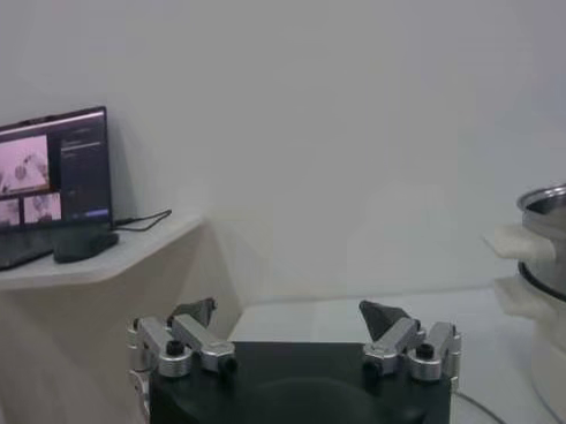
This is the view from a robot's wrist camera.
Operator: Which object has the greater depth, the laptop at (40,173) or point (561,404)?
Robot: It's the laptop at (40,173).
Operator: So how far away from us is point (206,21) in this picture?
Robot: Depth: 74.9 centimeters.
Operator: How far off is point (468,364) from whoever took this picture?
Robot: 50.5 centimeters from the camera.
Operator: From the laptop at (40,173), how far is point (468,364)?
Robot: My estimate is 88.2 centimeters.
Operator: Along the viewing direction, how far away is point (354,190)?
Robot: About 74.2 centimeters.
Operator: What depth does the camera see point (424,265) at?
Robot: It's 73.7 centimeters away.
